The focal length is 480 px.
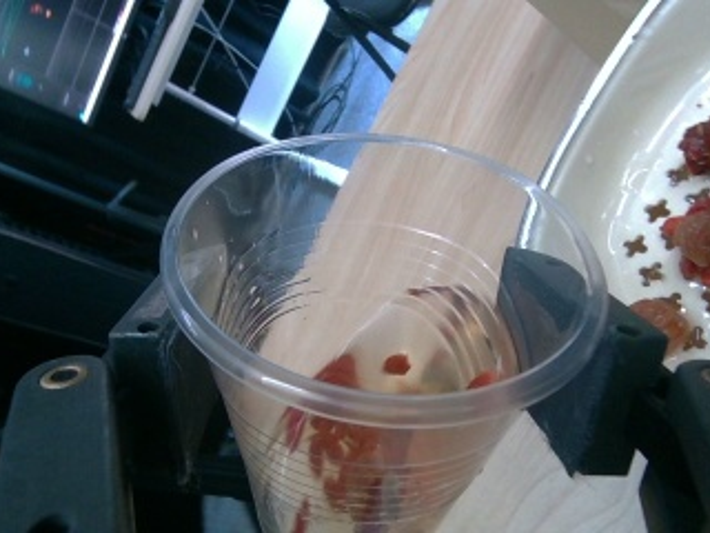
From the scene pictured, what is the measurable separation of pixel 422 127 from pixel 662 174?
318 millimetres

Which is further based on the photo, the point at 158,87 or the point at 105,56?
the point at 105,56

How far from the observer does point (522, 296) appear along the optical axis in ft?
0.318

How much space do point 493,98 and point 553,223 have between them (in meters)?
0.331

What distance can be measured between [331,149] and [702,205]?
10.6cm

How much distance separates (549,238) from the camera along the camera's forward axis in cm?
9.5

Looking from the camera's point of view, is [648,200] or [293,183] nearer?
[293,183]

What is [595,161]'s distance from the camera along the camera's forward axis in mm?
161

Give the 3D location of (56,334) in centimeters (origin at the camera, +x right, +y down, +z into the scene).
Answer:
(-81.8, 18.5, 125.6)

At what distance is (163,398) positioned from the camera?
0.074m

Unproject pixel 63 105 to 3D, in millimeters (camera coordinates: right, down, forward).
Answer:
(-979, -540, 1538)

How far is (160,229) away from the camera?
4.580 feet

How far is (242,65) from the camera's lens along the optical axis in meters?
1.956

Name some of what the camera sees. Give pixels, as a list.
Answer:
- clear plastic cup (371, 334)

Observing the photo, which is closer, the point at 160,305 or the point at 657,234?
the point at 160,305

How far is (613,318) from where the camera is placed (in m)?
0.080

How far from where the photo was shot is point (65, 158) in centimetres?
180.3
